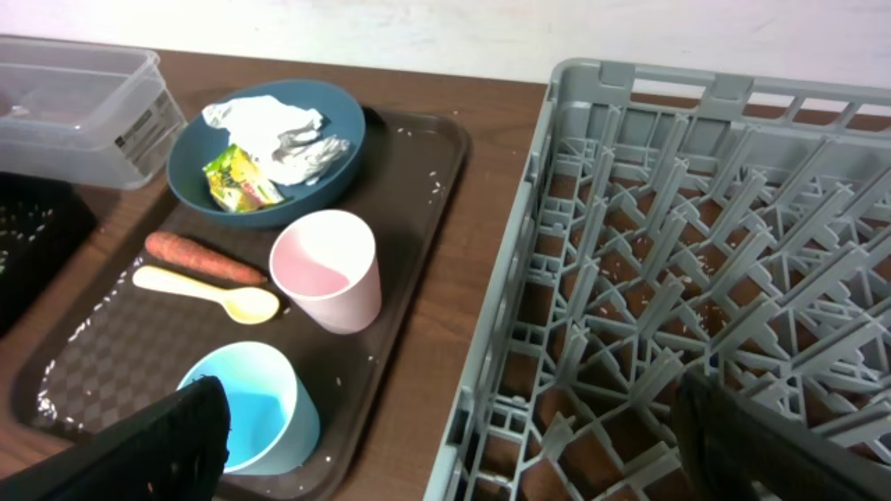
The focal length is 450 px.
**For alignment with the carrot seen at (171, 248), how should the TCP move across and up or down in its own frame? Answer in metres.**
0.250 metres to the left, 0.101 metres down

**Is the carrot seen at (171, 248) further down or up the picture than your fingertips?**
up

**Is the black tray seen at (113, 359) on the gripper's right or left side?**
left

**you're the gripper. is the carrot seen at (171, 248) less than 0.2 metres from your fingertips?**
no

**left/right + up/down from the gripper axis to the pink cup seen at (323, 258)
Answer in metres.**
0.096 metres to the left, 0.087 metres down

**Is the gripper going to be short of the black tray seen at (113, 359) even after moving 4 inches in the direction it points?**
yes

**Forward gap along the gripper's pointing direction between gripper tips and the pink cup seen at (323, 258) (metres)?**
~0.254 metres

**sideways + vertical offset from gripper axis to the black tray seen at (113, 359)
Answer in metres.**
0.281 metres to the left, 0.174 metres down

